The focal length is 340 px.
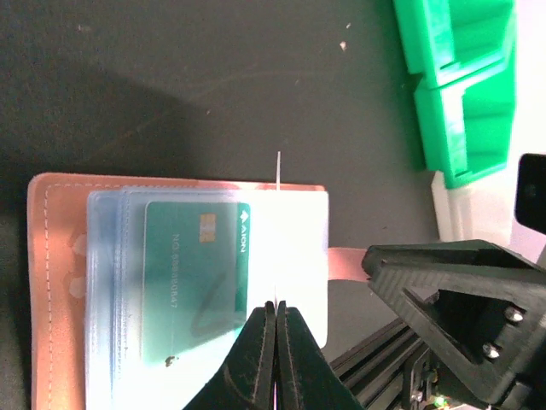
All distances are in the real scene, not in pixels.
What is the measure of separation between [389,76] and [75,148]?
0.27 metres

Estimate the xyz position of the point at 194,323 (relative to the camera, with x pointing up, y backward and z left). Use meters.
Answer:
(-0.044, -0.128, 0.030)

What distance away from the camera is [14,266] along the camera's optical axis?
0.09 metres

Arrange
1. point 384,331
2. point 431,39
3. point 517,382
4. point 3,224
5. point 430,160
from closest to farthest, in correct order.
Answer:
point 3,224 < point 517,382 < point 431,39 < point 384,331 < point 430,160

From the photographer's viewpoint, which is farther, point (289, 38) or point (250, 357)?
point (289, 38)

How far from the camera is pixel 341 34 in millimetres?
229

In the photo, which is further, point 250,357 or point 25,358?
point 25,358

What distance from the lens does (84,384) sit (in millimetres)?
103

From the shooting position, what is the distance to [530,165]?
7.32 inches

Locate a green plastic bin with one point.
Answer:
[465, 94]

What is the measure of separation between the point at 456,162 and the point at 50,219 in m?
0.36

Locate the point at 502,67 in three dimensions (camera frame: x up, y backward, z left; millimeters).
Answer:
(126, -298, -206)

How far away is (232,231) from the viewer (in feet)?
0.47

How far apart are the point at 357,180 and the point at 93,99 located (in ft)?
0.63

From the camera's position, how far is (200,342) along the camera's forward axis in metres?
0.13

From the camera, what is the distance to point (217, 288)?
137 millimetres

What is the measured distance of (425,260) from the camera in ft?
0.62

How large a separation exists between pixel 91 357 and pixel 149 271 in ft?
0.10
